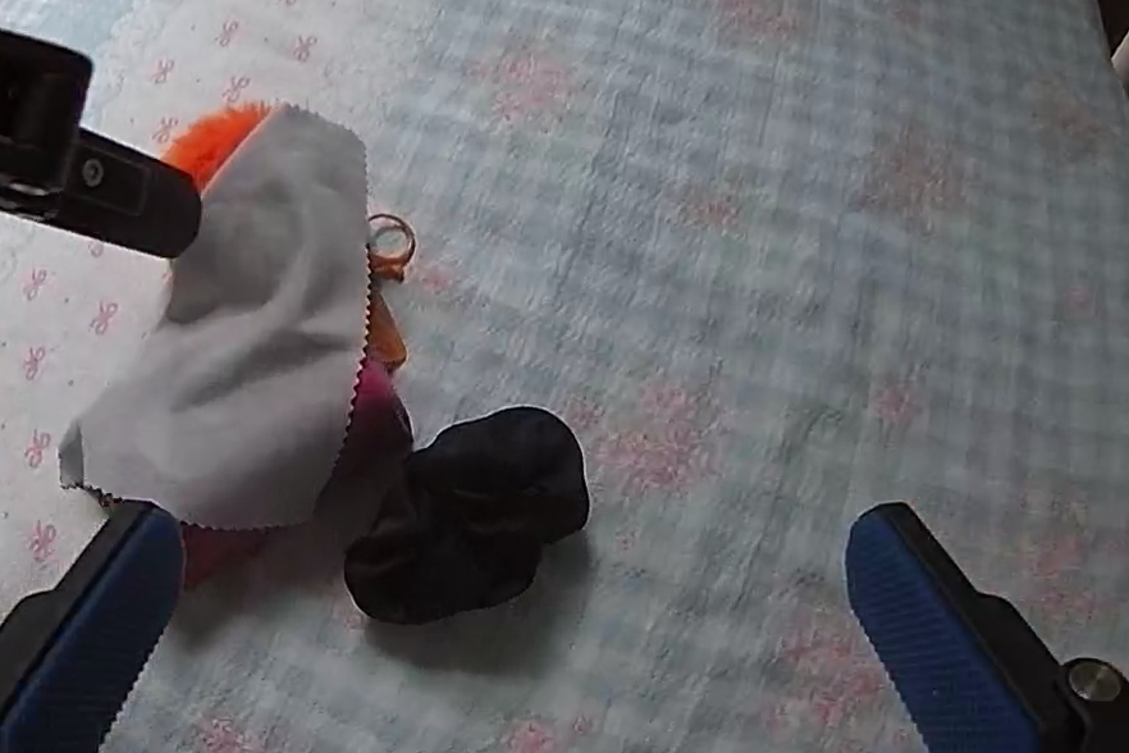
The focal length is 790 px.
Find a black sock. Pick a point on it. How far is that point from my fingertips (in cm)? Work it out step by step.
Where the fingertips would meet: pixel (516, 506), depth ≈ 12.9 cm
Black sock: pixel (471, 534), depth ≈ 21.4 cm
Forward = object depth − fingertip depth = 21.4 − 12.9 = 8.5 cm
Right of the fingertips ≈ -1.2 cm
Down from the fingertips ≈ 3.3 cm
Distance = √(forward² + right² + down²) = √(8.5² + (-1.2)² + 3.3²) = 9.2 cm
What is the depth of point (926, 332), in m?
0.27
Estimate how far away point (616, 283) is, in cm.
28.5
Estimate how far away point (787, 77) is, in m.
0.32
